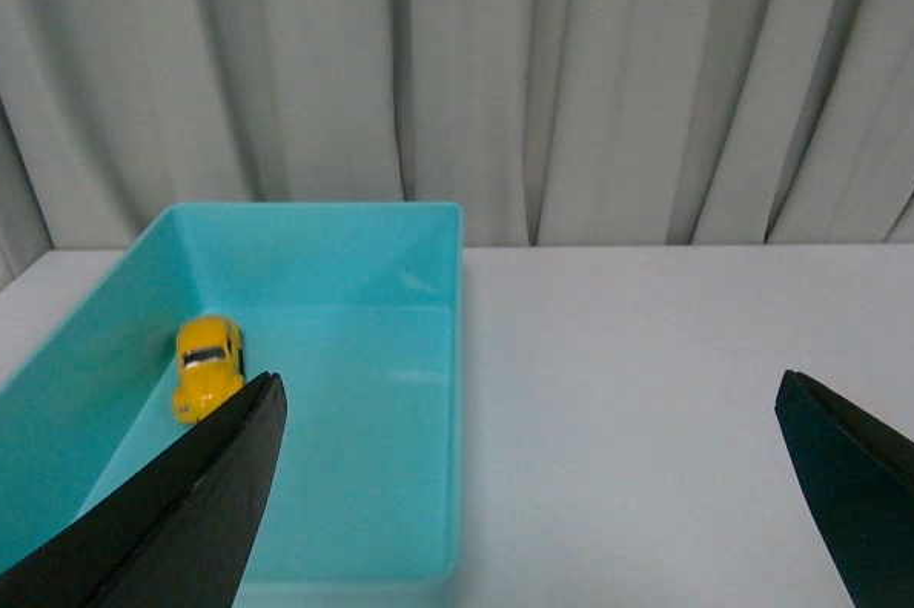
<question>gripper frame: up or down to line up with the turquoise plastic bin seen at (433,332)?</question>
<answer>You'd move down.</answer>
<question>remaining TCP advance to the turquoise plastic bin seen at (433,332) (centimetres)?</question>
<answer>That'd be 33.4cm.</answer>
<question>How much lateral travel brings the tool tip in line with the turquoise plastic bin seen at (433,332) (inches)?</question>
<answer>Maybe 1.4in to the left.</answer>
